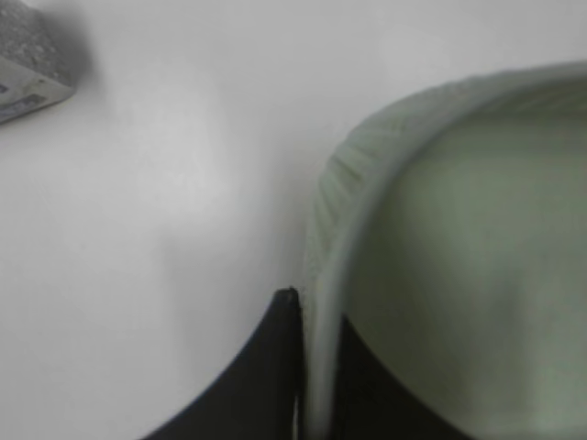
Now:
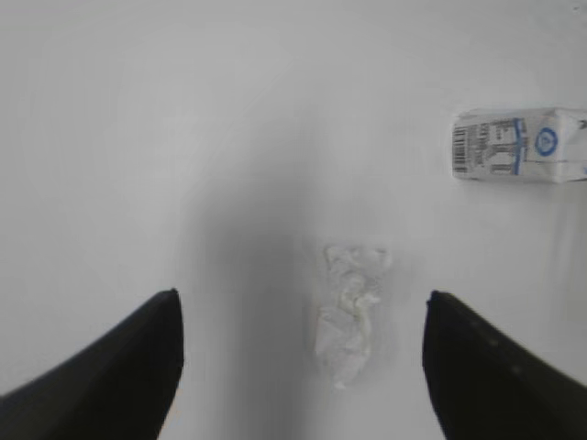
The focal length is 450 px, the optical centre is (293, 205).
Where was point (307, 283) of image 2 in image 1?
out of view
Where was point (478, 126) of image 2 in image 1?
out of view
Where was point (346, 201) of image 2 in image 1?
out of view
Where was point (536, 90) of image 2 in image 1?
out of view
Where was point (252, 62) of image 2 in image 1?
out of view
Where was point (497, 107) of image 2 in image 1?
out of view
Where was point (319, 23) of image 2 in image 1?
out of view
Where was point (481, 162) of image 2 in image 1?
out of view
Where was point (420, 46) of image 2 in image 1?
out of view
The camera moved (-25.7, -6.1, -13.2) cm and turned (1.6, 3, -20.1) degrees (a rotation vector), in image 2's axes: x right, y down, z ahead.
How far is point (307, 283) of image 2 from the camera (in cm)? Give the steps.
Same point in image 1: out of view, so can't triangulate
Depth ≈ 31.6 cm
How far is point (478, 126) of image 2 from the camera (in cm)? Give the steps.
Same point in image 1: out of view, so can't triangulate
Depth ≈ 27.8 cm
